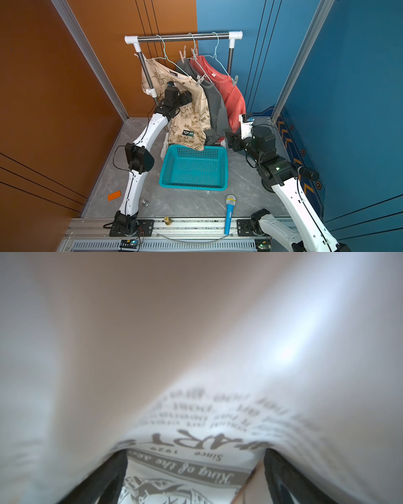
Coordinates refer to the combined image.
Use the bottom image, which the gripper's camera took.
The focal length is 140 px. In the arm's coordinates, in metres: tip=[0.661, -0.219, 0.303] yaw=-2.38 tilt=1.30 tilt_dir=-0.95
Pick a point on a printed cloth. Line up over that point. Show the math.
Printed cloth: at (196, 470)
Where the gripper would land: (197, 455)
Offset right in the image ≈ 0.006 m
Offset up in the image ≈ -0.005 m
Image right, in the arm's axes = (cos(yaw), sin(yaw)) = (cos(-2.38), sin(-2.38)) = (-0.724, -0.690)
Image up, in the arm's axes = (-sin(yaw), cos(yaw)) = (0.690, -0.724)
Move = offset right × image right + offset up × image up = 0.006 × (-0.724, -0.690) + (-0.005) × (0.690, -0.724) = (-0.008, -0.001) m
Target = tip + move = (0.661, -0.219) + (-0.008, -0.001) = (0.653, -0.220) m
Length of the move = √((-0.008)² + (-0.001)²) = 0.008 m
Lined up already (within 0.02 m)? 0.008 < 0.02, so yes
